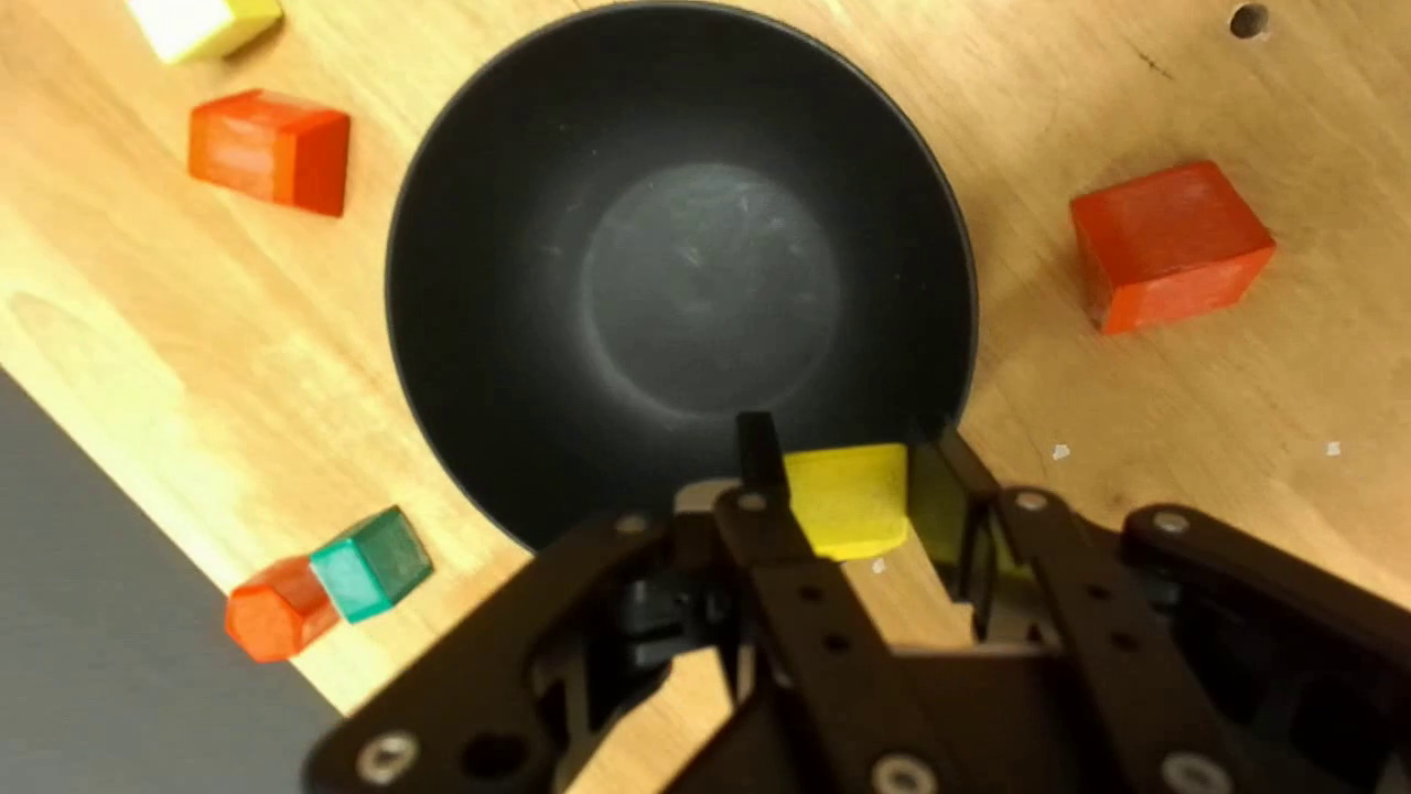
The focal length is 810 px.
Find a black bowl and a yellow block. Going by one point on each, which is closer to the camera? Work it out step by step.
Black bowl: at (706, 288), depth ≈ 27.9 cm
Yellow block: at (847, 502), depth ≈ 16.3 cm
Compare the depths: 16.3 < 27.9
Closer to the camera: yellow block
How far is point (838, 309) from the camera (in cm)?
26.9
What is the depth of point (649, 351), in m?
0.29
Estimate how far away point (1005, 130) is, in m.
0.25
